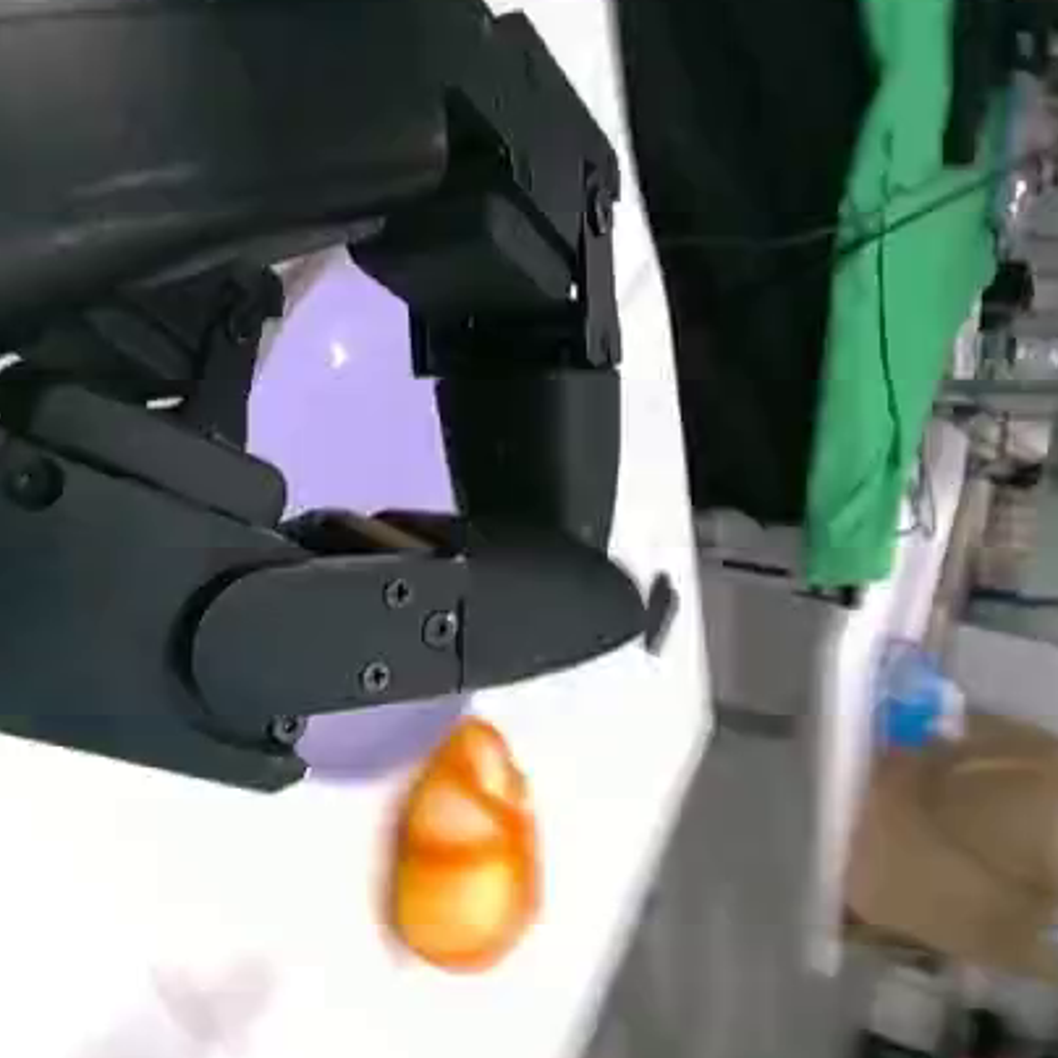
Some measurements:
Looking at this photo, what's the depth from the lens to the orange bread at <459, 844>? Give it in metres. Its depth is about 0.43m.
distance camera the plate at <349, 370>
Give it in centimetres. Somewhere near 37cm.
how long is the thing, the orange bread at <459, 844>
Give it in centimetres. Estimated 10cm.
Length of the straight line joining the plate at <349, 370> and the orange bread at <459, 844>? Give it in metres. Approximately 0.20m.
